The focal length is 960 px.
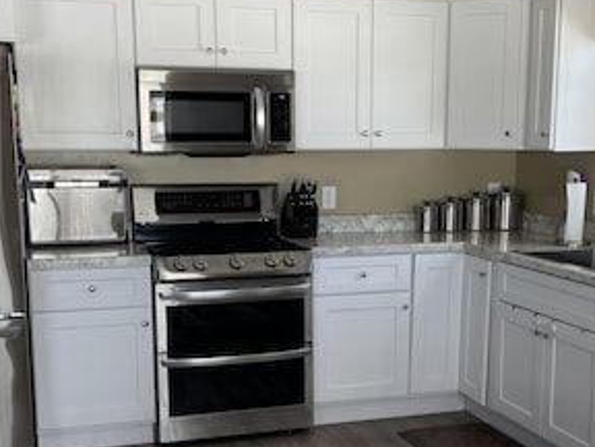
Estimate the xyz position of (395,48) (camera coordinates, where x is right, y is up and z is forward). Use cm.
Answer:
(51, 90, 505)

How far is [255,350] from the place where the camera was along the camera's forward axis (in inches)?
179

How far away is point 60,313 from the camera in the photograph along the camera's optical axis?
4.31 m

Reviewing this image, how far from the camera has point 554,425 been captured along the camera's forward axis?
13.5ft

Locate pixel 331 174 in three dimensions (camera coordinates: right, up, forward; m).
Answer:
(0.19, 0.26, 5.28)

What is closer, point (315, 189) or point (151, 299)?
point (151, 299)

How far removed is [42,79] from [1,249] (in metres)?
0.91

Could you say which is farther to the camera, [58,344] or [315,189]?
[315,189]

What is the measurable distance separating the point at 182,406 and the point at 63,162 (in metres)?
1.37

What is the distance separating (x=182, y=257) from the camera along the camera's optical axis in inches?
174

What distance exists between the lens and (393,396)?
4.86 metres

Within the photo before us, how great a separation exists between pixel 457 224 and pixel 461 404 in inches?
39.7

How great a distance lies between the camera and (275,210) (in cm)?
507

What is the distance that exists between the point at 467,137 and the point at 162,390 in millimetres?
2079

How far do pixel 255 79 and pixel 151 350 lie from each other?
1399mm

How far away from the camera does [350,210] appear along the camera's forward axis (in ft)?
17.5

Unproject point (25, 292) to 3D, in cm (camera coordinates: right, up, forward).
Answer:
(-115, -30, 410)

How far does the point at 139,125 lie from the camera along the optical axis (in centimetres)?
462

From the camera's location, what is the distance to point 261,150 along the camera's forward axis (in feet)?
15.7

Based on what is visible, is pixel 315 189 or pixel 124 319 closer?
pixel 124 319

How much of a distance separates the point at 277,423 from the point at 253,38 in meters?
1.89
